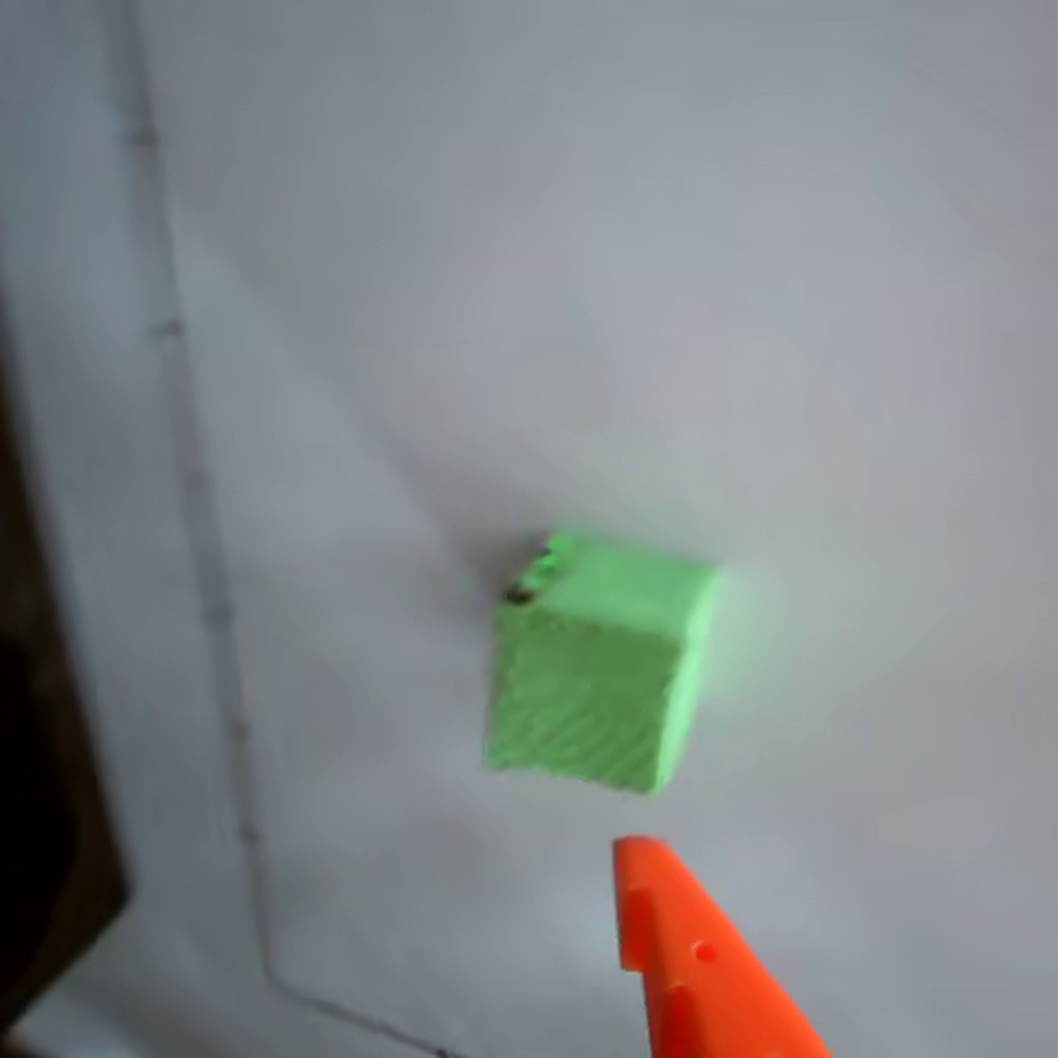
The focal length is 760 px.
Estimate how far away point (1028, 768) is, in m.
0.129
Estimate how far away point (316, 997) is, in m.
0.227
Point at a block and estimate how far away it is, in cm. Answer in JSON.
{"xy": [605, 664], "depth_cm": 11.5}
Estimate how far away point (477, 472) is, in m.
0.147
